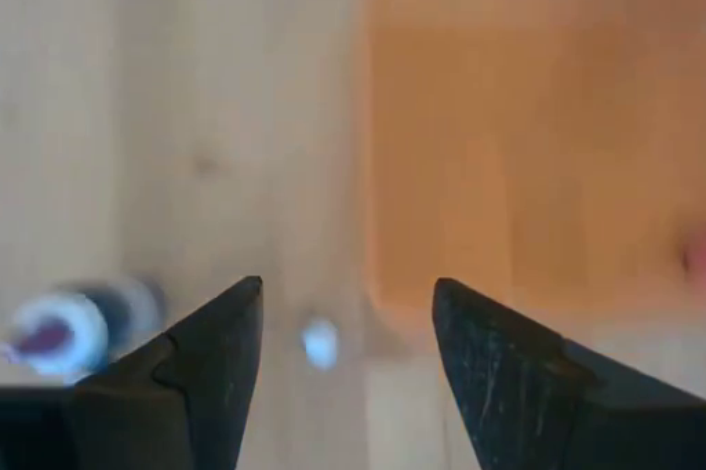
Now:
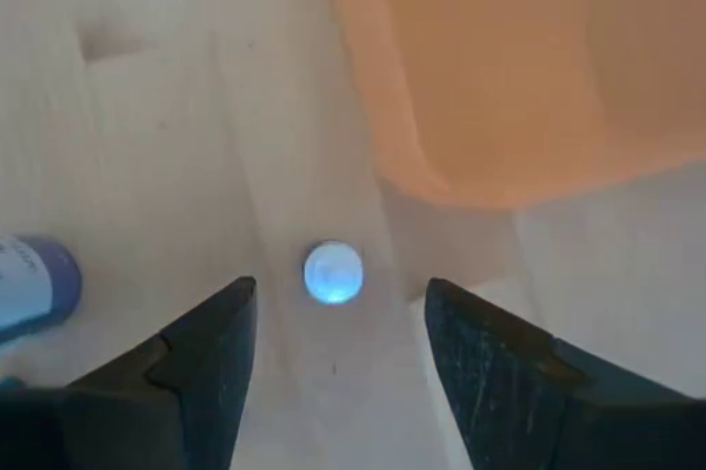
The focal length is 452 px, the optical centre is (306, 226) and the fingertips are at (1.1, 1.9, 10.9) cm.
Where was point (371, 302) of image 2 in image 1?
[339, 374]
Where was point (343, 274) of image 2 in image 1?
[325, 344]
